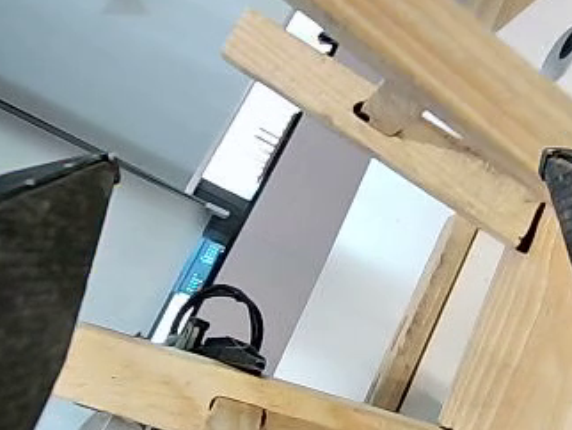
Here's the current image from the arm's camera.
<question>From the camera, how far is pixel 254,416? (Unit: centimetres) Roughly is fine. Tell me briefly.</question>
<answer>30 centimetres or so.</answer>
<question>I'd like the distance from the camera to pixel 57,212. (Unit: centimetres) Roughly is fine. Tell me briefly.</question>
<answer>8 centimetres from the camera.</answer>
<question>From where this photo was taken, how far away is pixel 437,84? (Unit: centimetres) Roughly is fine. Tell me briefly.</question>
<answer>The camera is 20 centimetres from pixel 437,84.</answer>
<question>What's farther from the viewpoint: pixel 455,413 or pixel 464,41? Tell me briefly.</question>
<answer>Pixel 455,413, it's more distant.</answer>
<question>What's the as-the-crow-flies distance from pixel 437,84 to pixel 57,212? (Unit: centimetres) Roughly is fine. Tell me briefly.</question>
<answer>Straight line: 15 centimetres.</answer>
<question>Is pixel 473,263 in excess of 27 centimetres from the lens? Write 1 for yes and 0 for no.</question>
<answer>1</answer>
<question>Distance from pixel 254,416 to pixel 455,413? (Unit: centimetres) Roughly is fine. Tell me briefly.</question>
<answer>The distance is about 10 centimetres.</answer>
